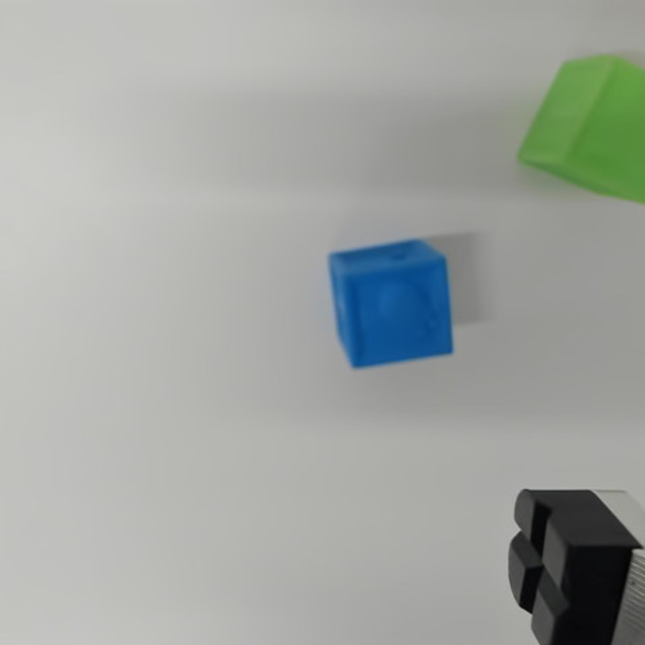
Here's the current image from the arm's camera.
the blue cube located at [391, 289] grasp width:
0.059 meters.
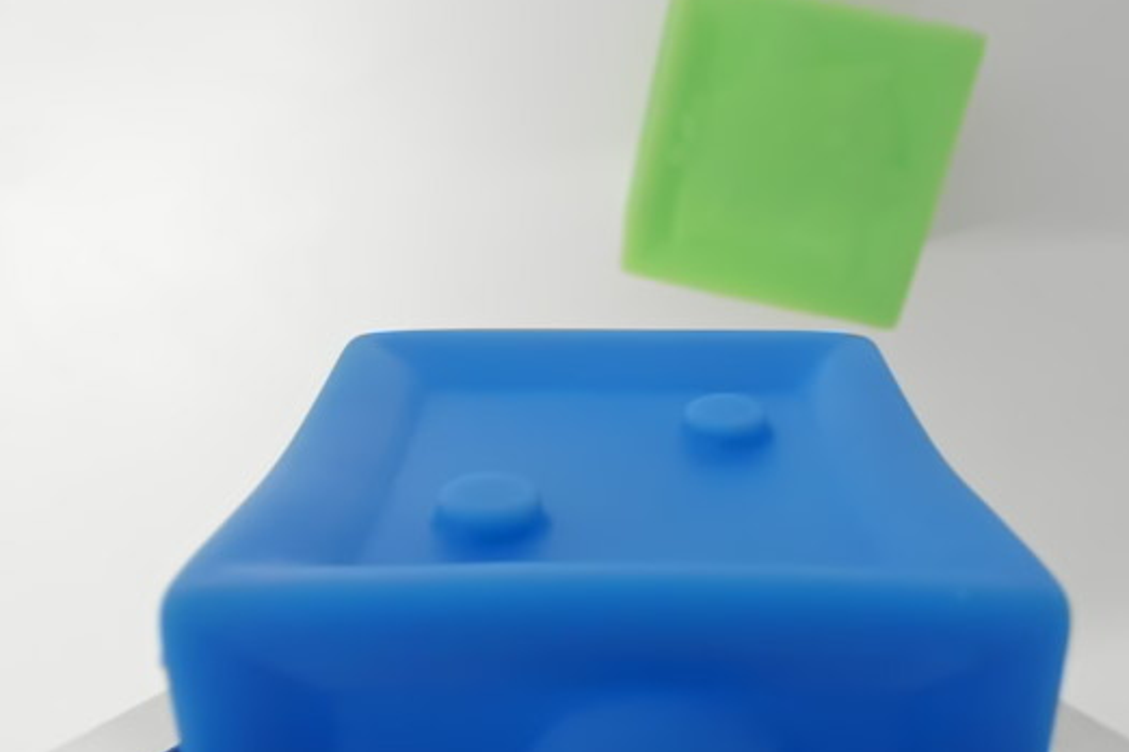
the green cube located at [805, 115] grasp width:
0.053 meters.
